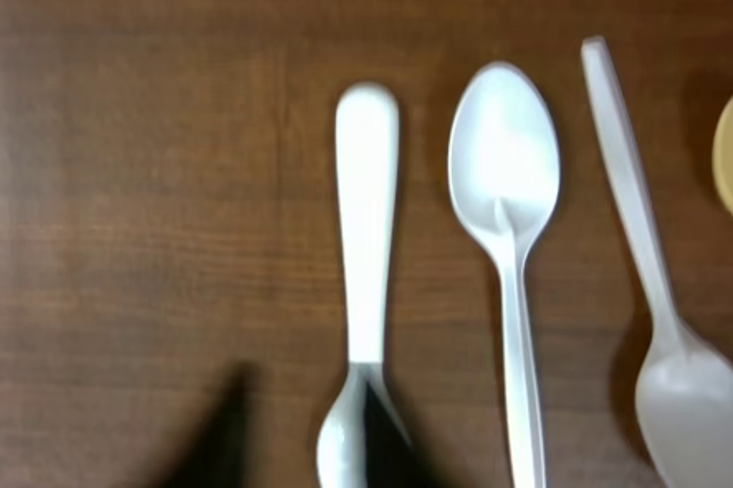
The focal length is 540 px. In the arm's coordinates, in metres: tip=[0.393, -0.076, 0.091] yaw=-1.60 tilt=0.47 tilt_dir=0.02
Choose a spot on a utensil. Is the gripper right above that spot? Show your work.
Utensil: at (699, 419)
Going straight down, the gripper lands at: (311, 294)
Offset right in the picture: about 0.128 m
Offset up in the picture: about -0.038 m
Picture right, in the arm's axes = (cos(yaw), sin(yaw)) = (cos(-1.60), sin(-1.60)) = (-0.029, -1.000)
Picture up, in the arm's axes = (-sin(yaw), cos(yaw)) = (1.000, -0.029)
Move = offset right * picture right + offset up * picture up = 0.128 * (-0.029, -1.000) + (-0.038) * (1.000, -0.029) = (-0.042, -0.127) m
Target = tip + move = (0.393, -0.076) + (-0.042, -0.127) = (0.351, -0.203) m
Distance to move = sqrt((-0.042)^2 + (-0.127)^2) = 0.134 m
Lined up (within 0.02 m)? 0.134 >= 0.02, so no
